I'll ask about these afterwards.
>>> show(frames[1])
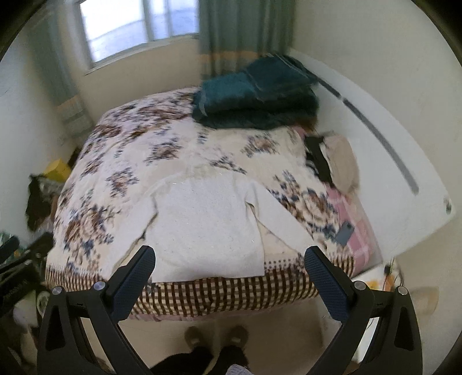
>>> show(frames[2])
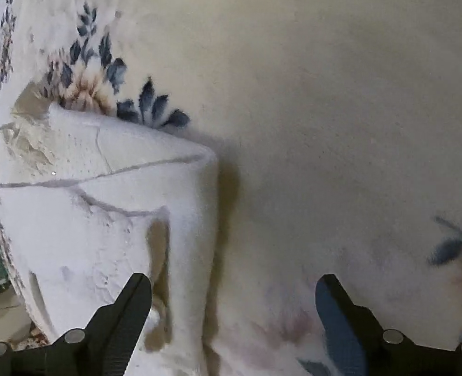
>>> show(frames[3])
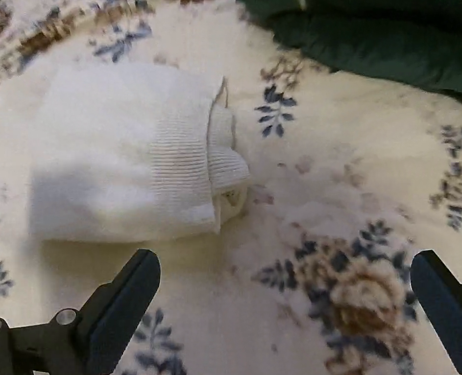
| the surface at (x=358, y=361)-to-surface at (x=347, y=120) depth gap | 104 millimeters |
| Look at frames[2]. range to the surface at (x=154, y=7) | 119 millimeters |
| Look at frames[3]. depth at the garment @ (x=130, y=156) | 260 millimeters |
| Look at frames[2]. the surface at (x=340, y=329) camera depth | 79 millimeters |
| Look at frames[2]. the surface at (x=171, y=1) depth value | 112 millimeters |
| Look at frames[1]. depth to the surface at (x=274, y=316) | 935 millimeters |
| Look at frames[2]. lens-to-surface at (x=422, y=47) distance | 63 millimeters |
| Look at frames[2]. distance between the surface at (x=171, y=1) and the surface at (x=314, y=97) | 82 millimeters |
